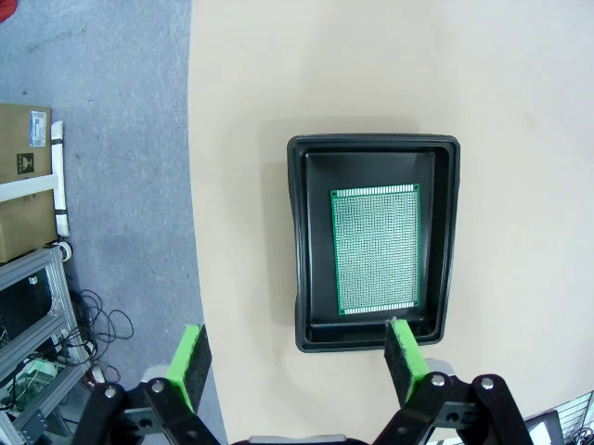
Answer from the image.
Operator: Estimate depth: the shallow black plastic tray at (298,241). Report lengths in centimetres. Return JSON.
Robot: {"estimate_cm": 26.4}
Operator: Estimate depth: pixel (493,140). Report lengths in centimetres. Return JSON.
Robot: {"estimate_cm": 27.3}
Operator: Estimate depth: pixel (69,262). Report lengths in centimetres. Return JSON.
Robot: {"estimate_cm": 124.2}
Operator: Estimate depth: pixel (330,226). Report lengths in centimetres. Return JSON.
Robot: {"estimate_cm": 29.3}
